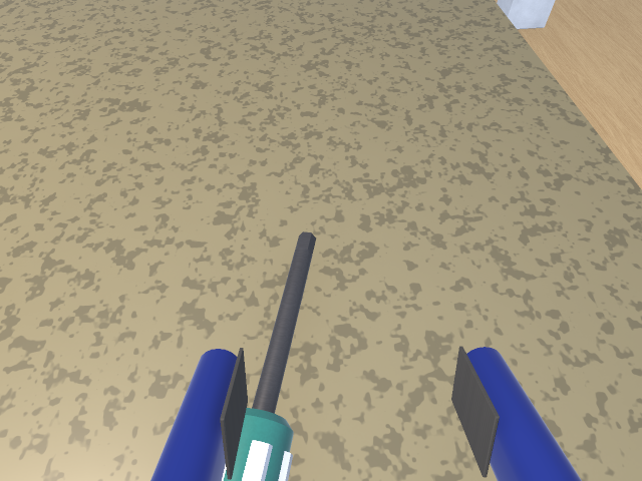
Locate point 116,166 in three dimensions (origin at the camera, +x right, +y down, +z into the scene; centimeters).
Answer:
(-11.9, -4.3, 24.3)

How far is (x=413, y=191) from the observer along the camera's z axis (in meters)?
0.23

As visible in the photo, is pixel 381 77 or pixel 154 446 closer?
pixel 154 446

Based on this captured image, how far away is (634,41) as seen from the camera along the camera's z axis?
5.491 feet

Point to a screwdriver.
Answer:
[260,422]

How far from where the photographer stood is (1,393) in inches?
6.46

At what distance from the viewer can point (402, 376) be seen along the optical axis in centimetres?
16.6

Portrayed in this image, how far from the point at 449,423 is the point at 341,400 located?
0.04 meters

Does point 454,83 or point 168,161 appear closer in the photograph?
point 168,161

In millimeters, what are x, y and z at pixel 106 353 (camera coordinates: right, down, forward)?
(-89, 47, 174)

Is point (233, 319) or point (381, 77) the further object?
point (381, 77)

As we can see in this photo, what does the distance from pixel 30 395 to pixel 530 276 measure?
0.22 metres

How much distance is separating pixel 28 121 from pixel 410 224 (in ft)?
0.83

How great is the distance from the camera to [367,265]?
0.20 metres

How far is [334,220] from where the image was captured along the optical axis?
0.706ft

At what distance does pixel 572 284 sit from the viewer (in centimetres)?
19.0

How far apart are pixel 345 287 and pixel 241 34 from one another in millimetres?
249

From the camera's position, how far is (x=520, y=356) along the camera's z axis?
17.0 cm
